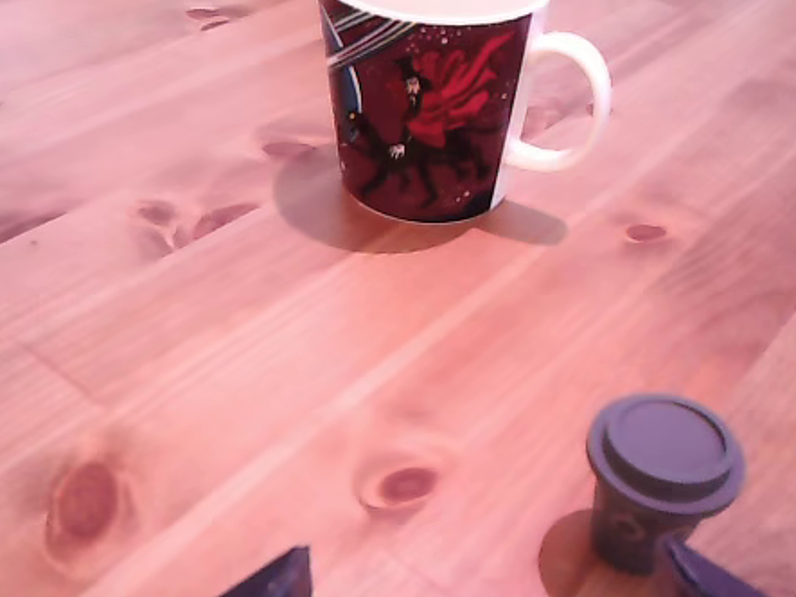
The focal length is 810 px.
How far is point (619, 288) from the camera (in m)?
0.294
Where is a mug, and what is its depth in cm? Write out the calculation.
Location: (433, 83)
Edge pixels: (331, 93), (602, 59)
Apparent size = sqrt((602 - 331)^2 + (93 - 59)^2) = 273 px
Actual size ≈ 9.6 cm
Depth = focal length * actual size / apparent size = 810 * 9.6 / 273 = 28.5 cm
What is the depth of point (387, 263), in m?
0.295
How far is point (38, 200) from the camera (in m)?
0.307
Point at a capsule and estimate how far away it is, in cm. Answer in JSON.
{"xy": [662, 482], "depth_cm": 17.9}
